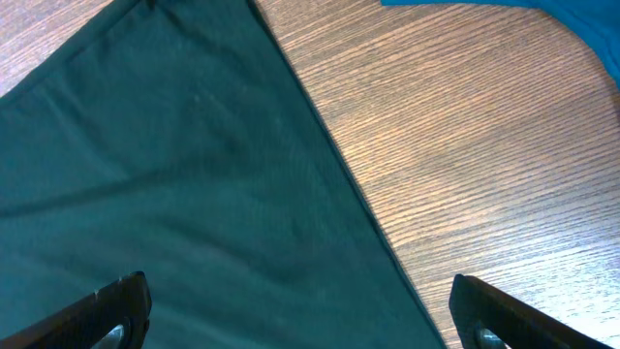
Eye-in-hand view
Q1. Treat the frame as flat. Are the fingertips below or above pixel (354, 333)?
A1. Above.

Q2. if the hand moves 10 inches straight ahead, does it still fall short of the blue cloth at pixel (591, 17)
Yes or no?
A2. No.

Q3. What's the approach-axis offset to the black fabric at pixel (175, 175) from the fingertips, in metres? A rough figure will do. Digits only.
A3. 0.16

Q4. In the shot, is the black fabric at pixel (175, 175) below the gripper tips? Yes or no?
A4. No.

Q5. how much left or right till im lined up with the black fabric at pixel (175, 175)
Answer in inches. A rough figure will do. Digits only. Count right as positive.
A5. -4

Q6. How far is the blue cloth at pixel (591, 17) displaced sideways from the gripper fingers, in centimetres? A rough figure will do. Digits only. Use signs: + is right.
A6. 16

